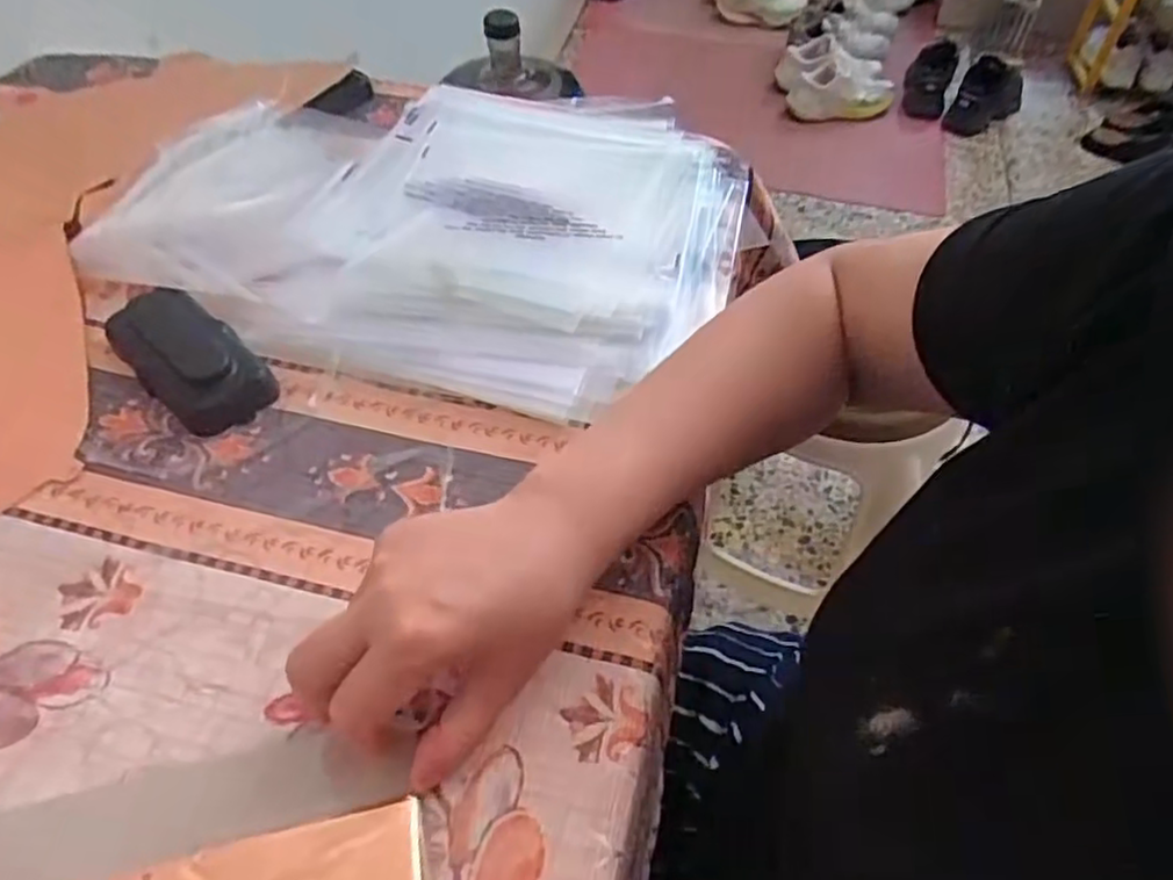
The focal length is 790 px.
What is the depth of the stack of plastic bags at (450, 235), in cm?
52.7
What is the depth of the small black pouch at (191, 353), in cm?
43.5
